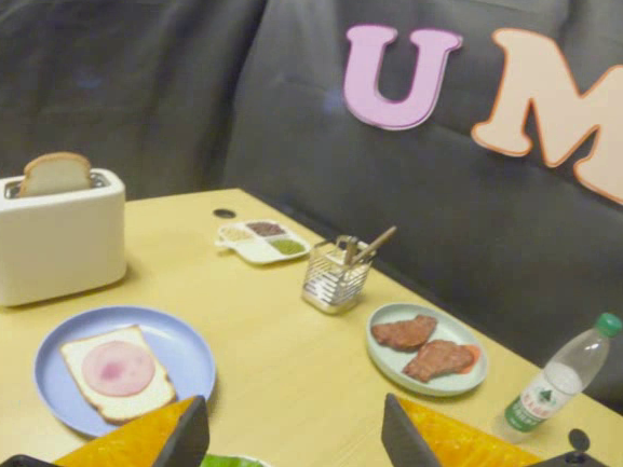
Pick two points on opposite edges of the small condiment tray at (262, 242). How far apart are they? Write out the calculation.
Real size ≈ 19.3 cm
Edges: (216, 242), (308, 242)
Size in pixels = 308 − 216 = 92 px
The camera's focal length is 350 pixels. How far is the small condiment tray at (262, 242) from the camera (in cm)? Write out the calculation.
Distance from the camera = focal length × real size / size in pixels = 350 × 19.3 / 92 = 73.4 cm
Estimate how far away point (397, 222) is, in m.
0.751
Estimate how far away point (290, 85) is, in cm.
82.5
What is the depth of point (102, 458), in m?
0.081
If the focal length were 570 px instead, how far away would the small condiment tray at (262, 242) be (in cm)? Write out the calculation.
Distance from the camera = focal length × real size / size in pixels = 570 × 19.3 / 92 = 119.6 cm
